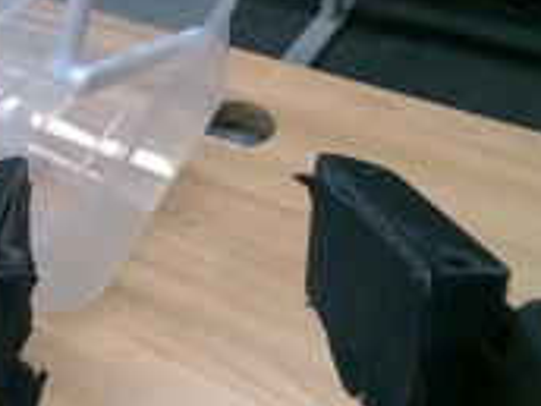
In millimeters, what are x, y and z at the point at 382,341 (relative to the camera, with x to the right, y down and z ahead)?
(12, 16, 85)

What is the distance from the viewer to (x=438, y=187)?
43.4 cm

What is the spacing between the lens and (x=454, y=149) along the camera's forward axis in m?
0.46

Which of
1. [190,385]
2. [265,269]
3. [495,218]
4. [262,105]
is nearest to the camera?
[190,385]

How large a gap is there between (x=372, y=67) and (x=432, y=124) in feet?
4.20

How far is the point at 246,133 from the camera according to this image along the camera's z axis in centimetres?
45.5

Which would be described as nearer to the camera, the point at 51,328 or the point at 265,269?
the point at 51,328

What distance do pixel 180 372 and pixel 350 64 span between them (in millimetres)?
1491

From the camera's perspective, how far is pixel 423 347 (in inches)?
3.05

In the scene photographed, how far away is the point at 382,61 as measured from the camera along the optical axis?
1.75m

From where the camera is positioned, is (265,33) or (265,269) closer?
(265,269)

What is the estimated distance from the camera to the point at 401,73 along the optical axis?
5.641 feet

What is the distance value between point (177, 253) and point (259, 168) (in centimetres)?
8.6

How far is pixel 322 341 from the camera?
0.34 meters

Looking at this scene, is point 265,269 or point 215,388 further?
point 265,269

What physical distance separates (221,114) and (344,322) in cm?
38.4

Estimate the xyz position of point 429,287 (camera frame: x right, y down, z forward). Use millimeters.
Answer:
(15, 8, 75)

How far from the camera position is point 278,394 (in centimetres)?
31.7

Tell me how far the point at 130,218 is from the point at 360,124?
19.7 centimetres

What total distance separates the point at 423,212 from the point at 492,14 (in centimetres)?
201.5

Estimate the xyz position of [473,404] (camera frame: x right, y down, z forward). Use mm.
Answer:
(21, 21, 80)

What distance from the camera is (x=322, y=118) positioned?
470 millimetres

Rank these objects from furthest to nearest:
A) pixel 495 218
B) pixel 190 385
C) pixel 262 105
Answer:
pixel 262 105 > pixel 495 218 > pixel 190 385
